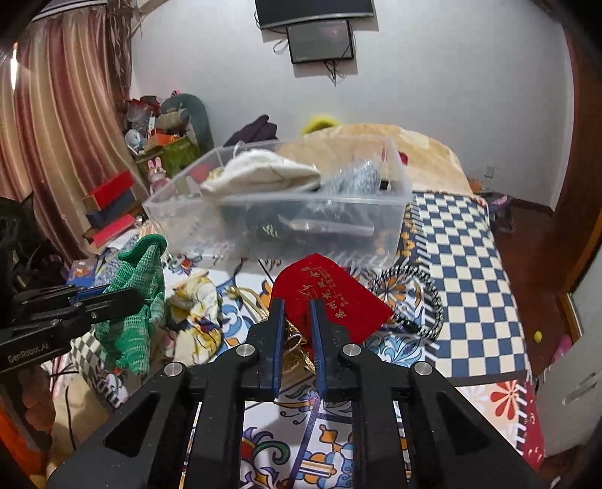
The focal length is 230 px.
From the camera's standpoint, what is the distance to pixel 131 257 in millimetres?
148

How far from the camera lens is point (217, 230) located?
21.2 centimetres

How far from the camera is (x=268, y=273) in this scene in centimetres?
21.4

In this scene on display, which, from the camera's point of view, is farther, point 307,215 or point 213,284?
point 213,284

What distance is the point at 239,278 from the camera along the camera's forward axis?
21.6 cm

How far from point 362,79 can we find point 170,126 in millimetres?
1448

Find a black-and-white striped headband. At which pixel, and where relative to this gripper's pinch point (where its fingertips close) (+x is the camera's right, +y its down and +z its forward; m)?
(418,297), offset (0.099, 0.002, 0.037)

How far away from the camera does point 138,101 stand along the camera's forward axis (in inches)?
53.30

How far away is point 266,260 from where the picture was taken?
8.94 inches

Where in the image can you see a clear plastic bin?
(278, 211)

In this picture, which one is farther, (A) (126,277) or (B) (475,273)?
(B) (475,273)

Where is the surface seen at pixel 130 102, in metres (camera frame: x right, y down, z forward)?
(-1.428, -1.290, 1.347)

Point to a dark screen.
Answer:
(320, 41)

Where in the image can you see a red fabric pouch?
(327, 293)

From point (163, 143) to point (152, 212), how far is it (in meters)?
1.529

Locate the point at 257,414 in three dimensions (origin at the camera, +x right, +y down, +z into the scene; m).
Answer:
(-0.023, 0.104, 0.120)

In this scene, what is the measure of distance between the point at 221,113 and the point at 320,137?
1.671 meters

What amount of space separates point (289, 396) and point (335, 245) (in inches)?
4.71

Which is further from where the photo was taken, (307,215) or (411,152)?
(411,152)

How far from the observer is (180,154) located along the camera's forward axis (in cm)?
144.7

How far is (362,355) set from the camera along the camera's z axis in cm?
7.4
